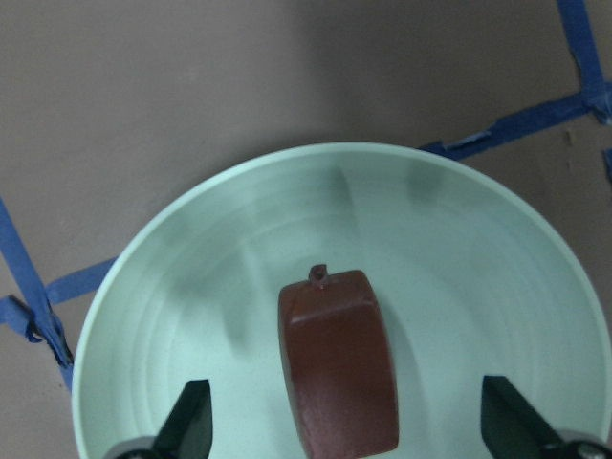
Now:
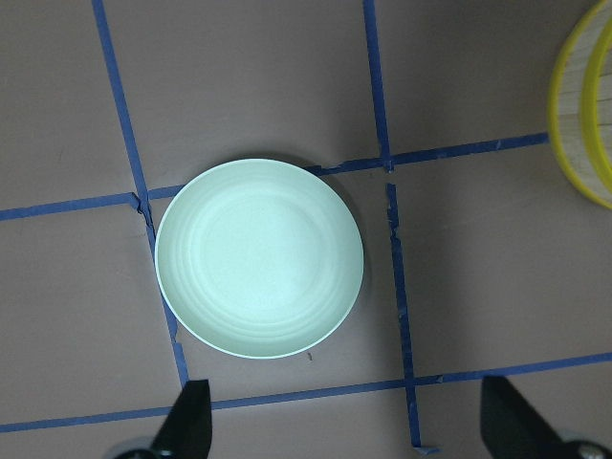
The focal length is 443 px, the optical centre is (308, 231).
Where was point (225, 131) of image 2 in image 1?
[194, 106]
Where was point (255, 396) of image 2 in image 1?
out of view
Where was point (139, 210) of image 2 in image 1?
[32, 334]
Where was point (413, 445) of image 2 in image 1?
out of view
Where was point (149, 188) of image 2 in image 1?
[48, 281]
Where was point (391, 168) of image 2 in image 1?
[610, 113]
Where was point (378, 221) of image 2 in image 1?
[597, 245]
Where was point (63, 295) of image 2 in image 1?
out of view
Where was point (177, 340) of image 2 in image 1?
out of view
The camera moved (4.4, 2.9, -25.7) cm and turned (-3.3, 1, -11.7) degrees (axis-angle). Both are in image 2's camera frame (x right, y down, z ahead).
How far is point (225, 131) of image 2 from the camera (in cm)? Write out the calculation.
Match in image 1: (194, 106)
Lens distortion: small
Corrected for the turn = (194, 106) rotated by (3.3, -1, 11.7) degrees = (215, 56)
Shift in y = 56 - 131 = -75 px
Pixels from centre = 56 - 231 = -175 px
Depth = (focal length * move down - pixels from centre * move ahead) / shift = (443 * 2.9 - (-175) * (-25.7)) / (-75) = (1284.7 - 4497.5) / (-75) = -3212.8 / (-75) = 42.8 cm
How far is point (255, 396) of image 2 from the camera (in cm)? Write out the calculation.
Match in image 1: out of view, so can't triangulate
Depth ~ 48.9 cm
